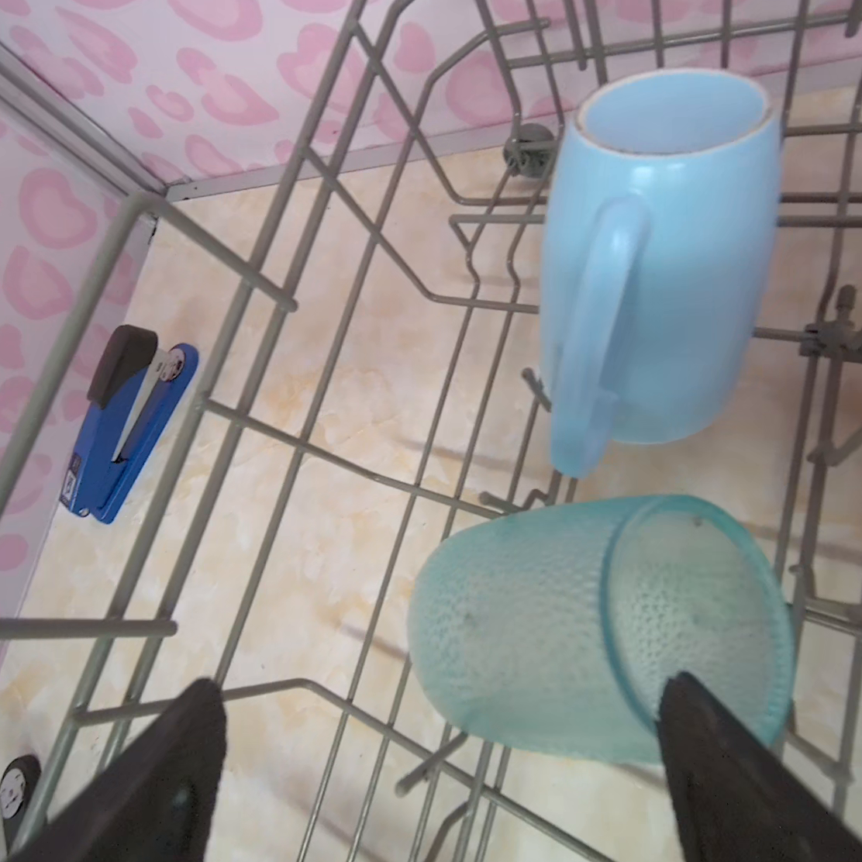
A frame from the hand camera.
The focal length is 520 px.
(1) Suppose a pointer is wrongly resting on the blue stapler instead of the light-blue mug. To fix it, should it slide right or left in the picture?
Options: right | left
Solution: right
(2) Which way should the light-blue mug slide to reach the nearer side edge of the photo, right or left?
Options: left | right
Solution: right
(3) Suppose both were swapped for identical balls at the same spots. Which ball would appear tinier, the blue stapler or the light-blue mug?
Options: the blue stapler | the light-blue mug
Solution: the blue stapler
